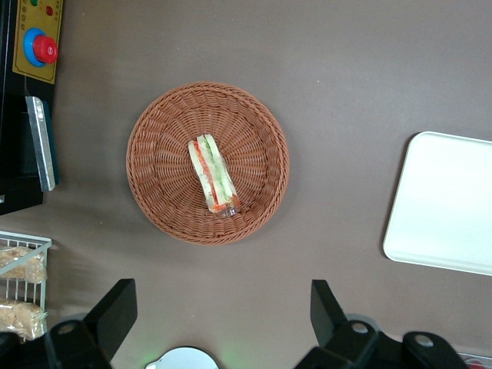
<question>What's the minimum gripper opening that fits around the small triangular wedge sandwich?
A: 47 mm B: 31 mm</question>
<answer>A</answer>
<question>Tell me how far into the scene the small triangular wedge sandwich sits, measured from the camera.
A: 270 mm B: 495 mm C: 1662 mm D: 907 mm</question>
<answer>B</answer>
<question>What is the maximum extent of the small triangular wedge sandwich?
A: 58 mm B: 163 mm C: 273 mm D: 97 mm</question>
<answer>B</answer>
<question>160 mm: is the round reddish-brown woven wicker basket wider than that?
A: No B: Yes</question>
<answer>B</answer>
